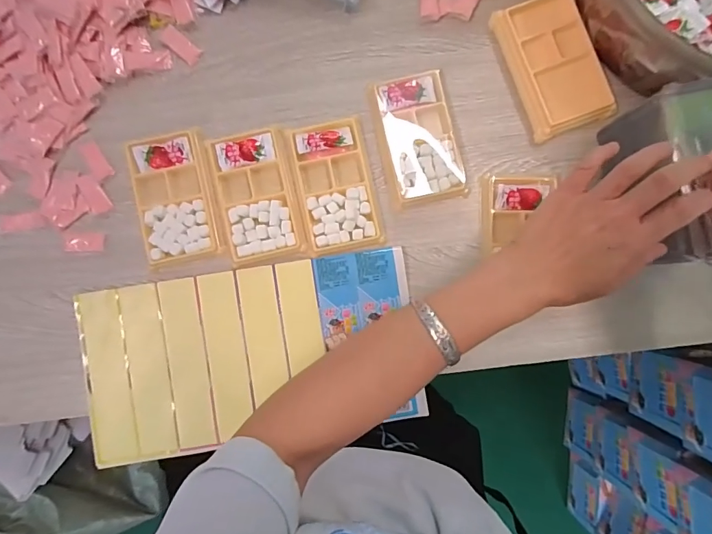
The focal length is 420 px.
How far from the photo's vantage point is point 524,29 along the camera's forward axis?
425 millimetres

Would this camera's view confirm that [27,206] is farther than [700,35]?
Yes

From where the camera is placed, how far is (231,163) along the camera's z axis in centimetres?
42.9

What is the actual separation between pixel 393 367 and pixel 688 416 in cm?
63.5

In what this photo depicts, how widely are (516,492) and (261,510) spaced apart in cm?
110.3

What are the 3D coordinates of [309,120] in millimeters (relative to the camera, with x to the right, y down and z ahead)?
(-49, -154, 440)

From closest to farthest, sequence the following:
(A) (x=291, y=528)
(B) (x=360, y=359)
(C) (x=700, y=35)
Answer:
(A) (x=291, y=528), (B) (x=360, y=359), (C) (x=700, y=35)

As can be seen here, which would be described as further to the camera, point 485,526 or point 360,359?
point 485,526

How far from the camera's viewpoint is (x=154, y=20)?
446mm

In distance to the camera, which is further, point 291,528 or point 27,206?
point 27,206

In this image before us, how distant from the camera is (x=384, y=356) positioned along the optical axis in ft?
0.988

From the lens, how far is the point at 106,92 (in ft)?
1.471

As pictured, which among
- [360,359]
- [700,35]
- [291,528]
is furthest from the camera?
[700,35]

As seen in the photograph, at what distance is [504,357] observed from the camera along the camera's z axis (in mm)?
432

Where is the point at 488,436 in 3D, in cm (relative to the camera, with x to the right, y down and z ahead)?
(37.4, 47.7, 118.0)

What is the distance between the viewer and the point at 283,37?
44.7 centimetres

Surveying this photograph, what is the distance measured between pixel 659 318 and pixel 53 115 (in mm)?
660

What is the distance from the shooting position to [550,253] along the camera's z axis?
313 millimetres

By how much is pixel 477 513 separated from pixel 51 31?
633 mm

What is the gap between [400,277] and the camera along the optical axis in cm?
42.5

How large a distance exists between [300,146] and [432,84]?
0.500ft

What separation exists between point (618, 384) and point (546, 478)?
396mm

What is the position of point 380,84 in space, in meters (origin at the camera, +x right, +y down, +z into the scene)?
(0.026, -0.192, 0.438)
